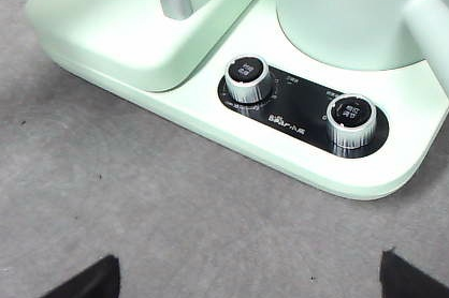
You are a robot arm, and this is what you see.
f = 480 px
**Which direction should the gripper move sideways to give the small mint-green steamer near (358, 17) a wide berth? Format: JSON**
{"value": "left"}

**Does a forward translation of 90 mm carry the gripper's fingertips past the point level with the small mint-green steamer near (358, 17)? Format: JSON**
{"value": false}

